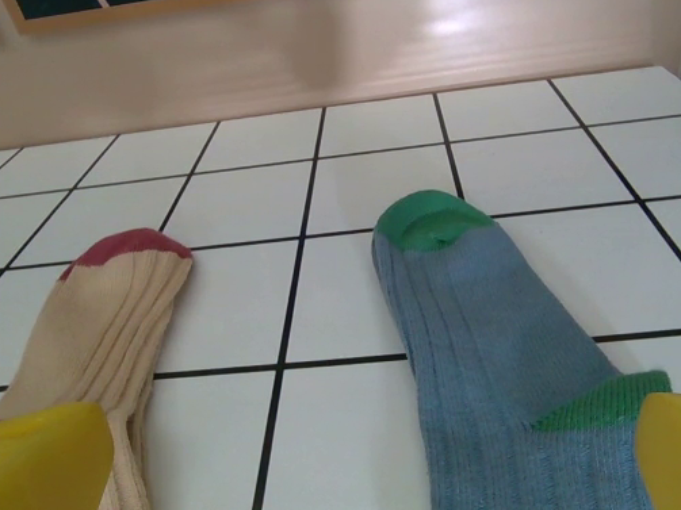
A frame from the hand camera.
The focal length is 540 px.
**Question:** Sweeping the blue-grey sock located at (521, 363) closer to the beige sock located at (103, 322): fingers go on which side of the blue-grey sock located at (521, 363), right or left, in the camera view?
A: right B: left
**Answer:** A: right

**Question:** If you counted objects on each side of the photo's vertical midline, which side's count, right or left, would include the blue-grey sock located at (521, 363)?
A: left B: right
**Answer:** B: right

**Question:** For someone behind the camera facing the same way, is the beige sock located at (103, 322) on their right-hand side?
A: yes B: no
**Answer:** B: no

